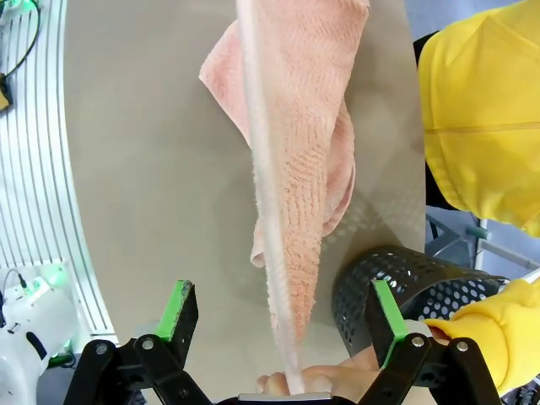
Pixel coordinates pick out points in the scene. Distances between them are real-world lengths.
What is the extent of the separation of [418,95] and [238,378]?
631 mm

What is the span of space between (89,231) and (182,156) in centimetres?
19.7

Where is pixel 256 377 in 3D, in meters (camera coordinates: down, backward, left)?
(0.333, -0.539, 0.030)

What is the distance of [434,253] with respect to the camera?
1.122 meters

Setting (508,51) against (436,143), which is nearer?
(508,51)

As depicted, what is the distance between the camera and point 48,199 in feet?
1.745

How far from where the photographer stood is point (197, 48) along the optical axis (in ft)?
1.330

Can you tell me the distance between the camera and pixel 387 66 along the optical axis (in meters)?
0.461

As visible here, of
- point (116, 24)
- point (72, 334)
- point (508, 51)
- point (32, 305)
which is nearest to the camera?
point (508, 51)

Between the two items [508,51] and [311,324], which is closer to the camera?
[508,51]

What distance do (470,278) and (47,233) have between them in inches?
30.18

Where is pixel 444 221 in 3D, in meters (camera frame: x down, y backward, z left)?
(0.077, -1.621, -1.031)

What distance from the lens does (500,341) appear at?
0.576ft

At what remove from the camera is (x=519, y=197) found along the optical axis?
35.3 cm

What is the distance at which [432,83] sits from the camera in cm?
46.8

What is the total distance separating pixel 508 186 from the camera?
0.364 metres

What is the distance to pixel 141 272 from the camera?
0.459 metres

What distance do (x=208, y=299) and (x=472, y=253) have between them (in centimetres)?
187.6

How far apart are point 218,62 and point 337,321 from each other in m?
0.447

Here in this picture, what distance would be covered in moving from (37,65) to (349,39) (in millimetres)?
628

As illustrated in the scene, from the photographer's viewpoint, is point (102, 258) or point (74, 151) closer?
point (74, 151)

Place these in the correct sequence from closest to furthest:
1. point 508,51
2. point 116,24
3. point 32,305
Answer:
point 508,51 → point 116,24 → point 32,305

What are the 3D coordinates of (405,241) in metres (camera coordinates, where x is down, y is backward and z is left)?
(0.062, -0.535, -0.252)
